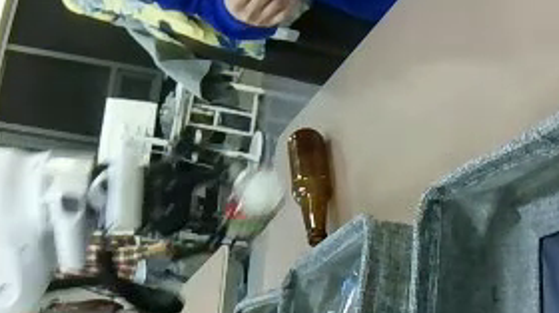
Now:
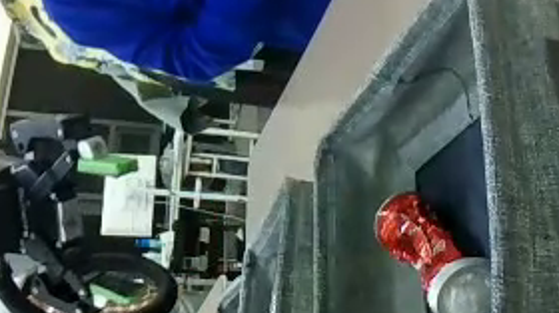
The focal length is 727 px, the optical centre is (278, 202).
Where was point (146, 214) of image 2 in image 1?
[143, 163]
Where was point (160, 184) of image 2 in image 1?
[159, 133]
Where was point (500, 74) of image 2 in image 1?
out of view
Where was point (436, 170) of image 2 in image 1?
out of view
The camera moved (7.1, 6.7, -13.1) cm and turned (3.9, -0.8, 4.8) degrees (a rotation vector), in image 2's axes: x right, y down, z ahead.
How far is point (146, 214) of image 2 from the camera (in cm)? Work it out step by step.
In image 1: (143, 163)
Lens distortion: small
With the camera's turn undone = (143, 163) rotated by (-3.9, 0.8, -4.8) degrees = (153, 223)
Shift in y = 223 − 214 = 9 px, too small to triangulate
Depth ≈ 530.0 cm
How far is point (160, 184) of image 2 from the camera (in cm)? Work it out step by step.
In image 1: (159, 133)
Lens distortion: small
With the camera's turn undone = (159, 133) rotated by (-3.9, 0.8, -4.8) degrees = (167, 192)
Shift in y = 192 − 184 = 8 px, too small to triangulate
Depth ≈ 532.6 cm
